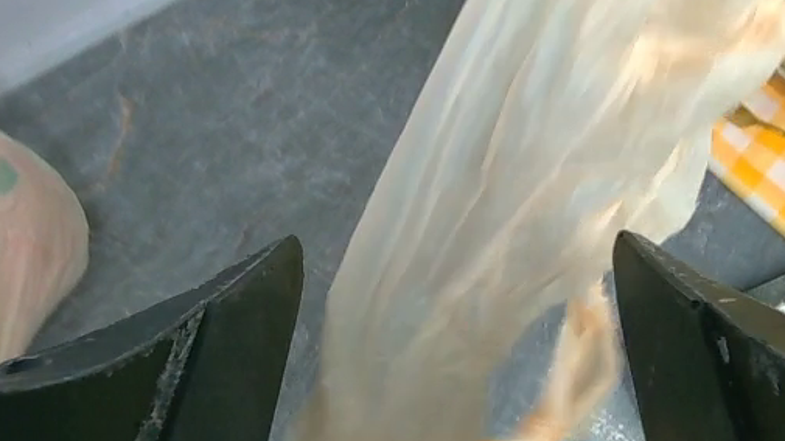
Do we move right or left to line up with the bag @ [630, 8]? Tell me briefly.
Relative to the gripper, the bag @ [630, 8] is on the right.
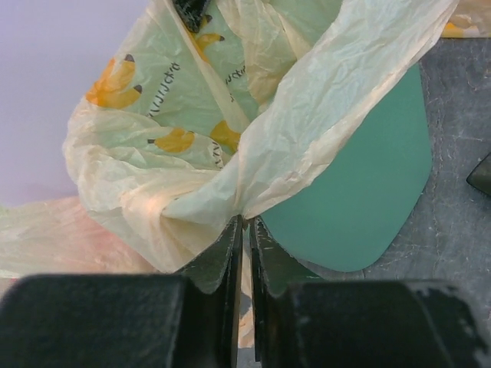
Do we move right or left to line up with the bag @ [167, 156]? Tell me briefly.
Relative to the gripper, the bag @ [167, 156] is on the left.
